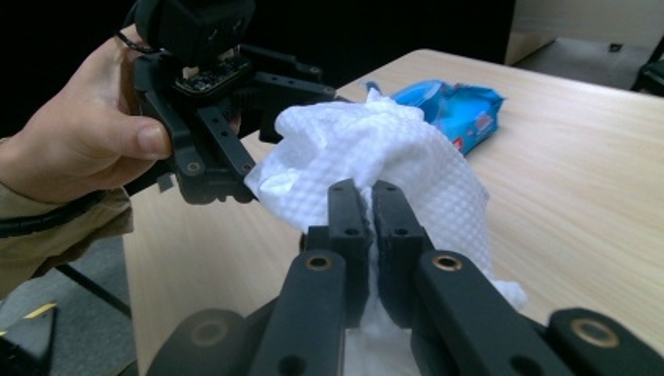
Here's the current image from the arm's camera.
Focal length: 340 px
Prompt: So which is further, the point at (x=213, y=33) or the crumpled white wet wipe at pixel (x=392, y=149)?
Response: Between the point at (x=213, y=33) and the crumpled white wet wipe at pixel (x=392, y=149), the object deeper in the scene is the point at (x=213, y=33).

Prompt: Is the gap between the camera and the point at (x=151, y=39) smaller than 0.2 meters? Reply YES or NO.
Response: YES

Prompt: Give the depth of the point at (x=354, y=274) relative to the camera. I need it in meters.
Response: The camera is separated from the point at (x=354, y=274) by 0.078 meters.

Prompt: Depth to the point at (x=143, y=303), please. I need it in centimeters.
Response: The estimated depth of the point at (x=143, y=303) from the camera is 34.2 centimeters.

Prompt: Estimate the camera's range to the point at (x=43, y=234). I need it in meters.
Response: The z-distance from the camera to the point at (x=43, y=234) is 0.228 meters.

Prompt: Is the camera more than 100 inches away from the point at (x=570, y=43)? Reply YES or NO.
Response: NO

